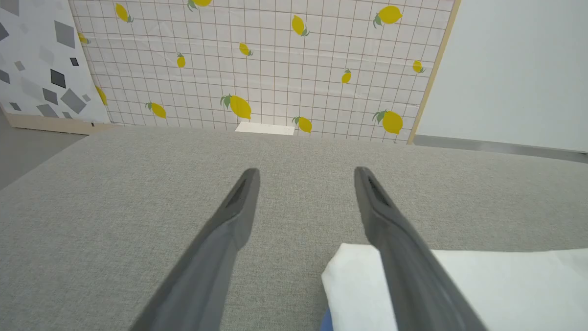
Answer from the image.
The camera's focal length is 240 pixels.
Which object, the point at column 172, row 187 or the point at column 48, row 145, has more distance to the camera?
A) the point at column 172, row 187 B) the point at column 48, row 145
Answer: B) the point at column 48, row 145
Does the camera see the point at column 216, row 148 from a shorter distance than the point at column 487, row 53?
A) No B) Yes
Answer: B) Yes
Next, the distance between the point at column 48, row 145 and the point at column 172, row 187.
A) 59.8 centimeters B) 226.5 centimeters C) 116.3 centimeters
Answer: C) 116.3 centimeters
